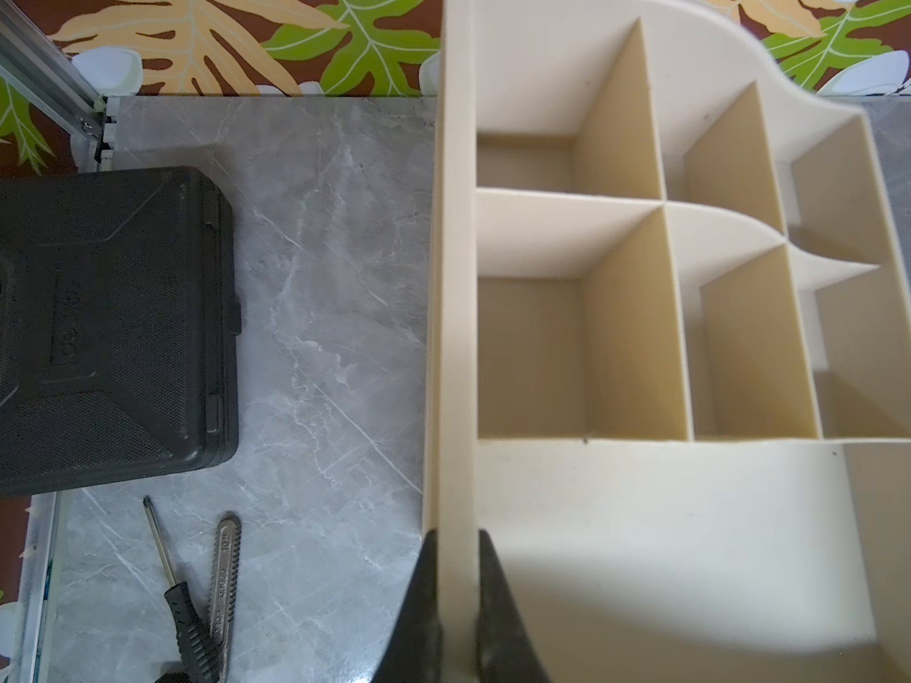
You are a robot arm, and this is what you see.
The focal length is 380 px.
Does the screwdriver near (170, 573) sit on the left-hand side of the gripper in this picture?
yes
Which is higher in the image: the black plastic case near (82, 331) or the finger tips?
the black plastic case near (82, 331)
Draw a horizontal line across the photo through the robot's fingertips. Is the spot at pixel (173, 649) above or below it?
below
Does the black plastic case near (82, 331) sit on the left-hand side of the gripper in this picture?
yes
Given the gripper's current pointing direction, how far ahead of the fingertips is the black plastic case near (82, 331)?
about 0.194 meters
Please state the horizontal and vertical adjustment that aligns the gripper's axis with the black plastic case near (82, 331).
left: 0.275 meters and down: 0.036 meters
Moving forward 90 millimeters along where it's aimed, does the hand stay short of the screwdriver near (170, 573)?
yes
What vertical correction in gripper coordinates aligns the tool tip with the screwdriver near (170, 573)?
down: 0.210 meters
